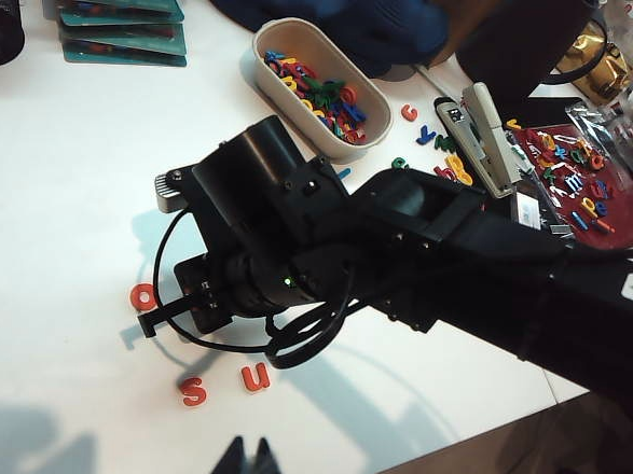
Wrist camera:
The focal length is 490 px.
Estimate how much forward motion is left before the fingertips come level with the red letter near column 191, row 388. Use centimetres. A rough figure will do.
Approximately 25 cm
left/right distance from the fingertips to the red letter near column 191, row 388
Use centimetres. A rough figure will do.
Left 9 cm
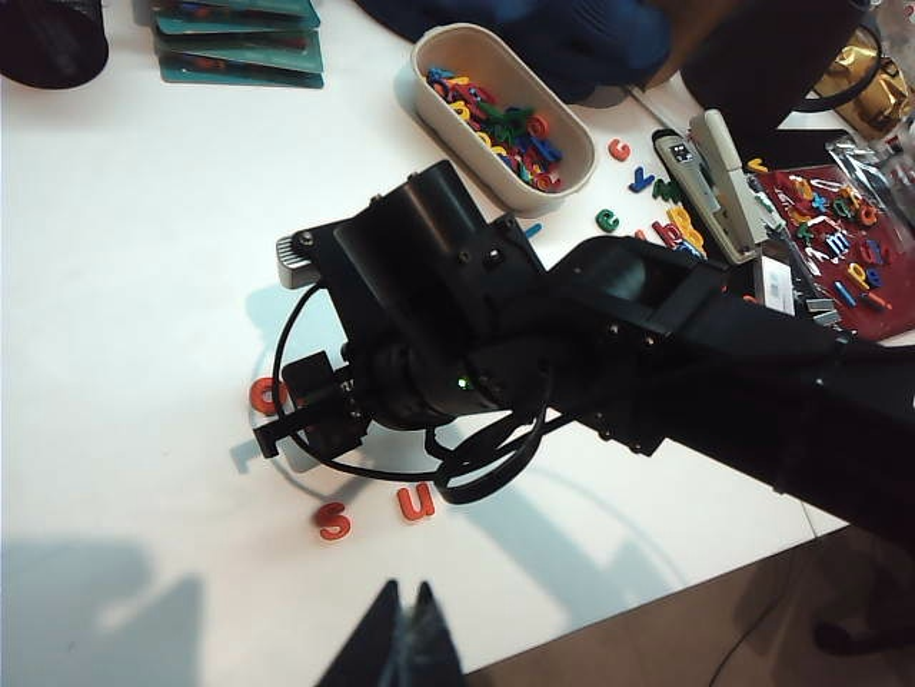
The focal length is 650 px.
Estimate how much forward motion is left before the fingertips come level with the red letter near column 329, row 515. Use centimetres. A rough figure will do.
Approximately 25 cm
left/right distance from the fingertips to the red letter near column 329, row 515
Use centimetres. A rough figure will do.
Left 8 cm
